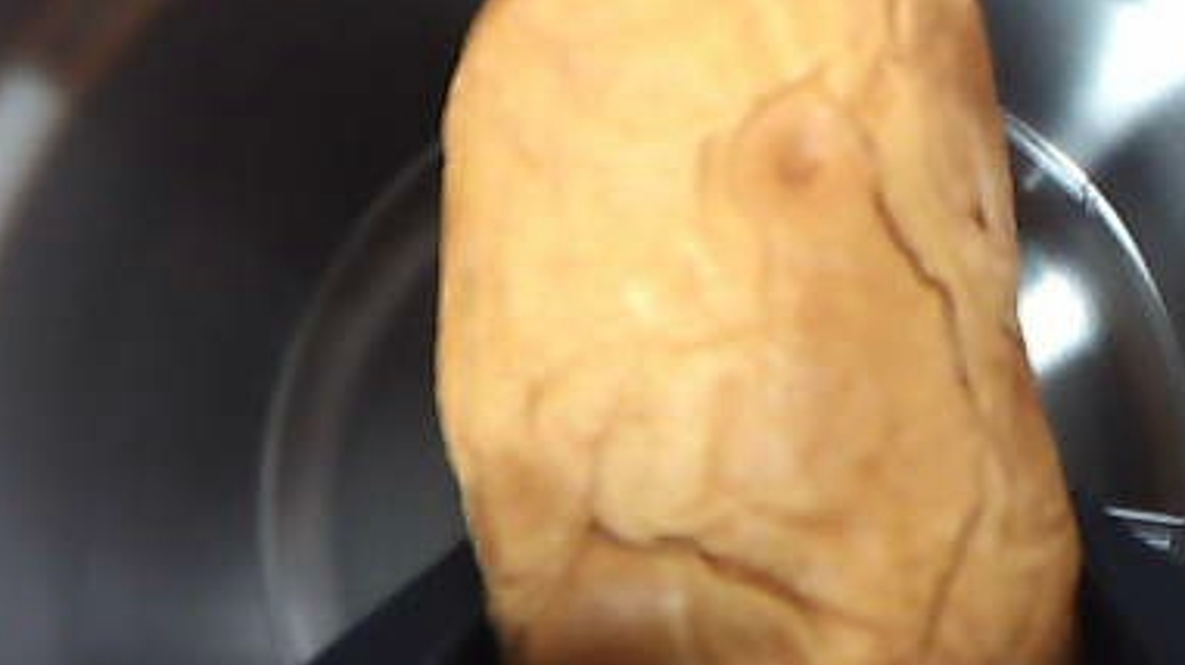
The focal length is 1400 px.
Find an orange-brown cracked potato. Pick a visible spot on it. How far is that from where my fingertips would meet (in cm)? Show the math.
Where the fingertips would meet: pixel (804, 549), depth ≈ 12.3 cm
Orange-brown cracked potato: pixel (744, 421), depth ≈ 9.6 cm
Ahead = object depth - fingertip depth = 9.6 - 12.3 = -2.7 cm
Right of the fingertips ≈ -0.4 cm
Down from the fingertips ≈ -1.5 cm
Straight-line distance = sqrt(ahead^2 + right^2 + down^2) = sqrt((-2.7)^2 + (-0.4)^2 + (-1.5)^2) = 3.1 cm
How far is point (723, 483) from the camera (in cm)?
9.5
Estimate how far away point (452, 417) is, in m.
0.11
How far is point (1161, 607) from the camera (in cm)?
9.9
